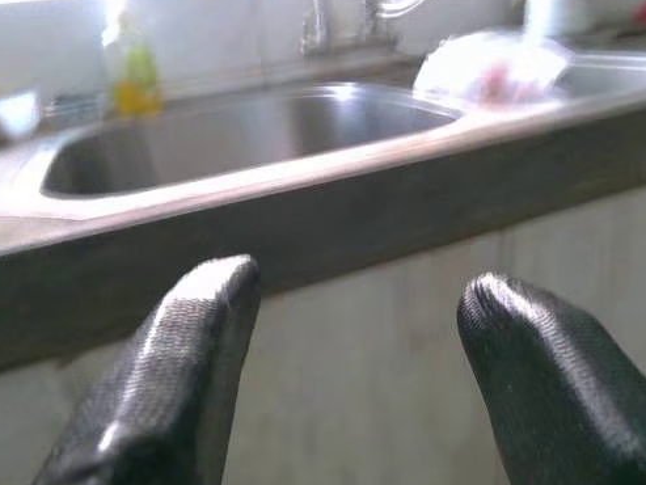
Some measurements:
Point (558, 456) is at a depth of 0.069 meters.
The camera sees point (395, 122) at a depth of 0.700 meters.
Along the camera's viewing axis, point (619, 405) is 0.062 meters out.
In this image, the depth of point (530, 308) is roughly 0.082 meters.
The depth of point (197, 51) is 0.831 meters.
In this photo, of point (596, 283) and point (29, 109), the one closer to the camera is point (596, 283).
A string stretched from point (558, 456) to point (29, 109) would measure 0.785 meters.
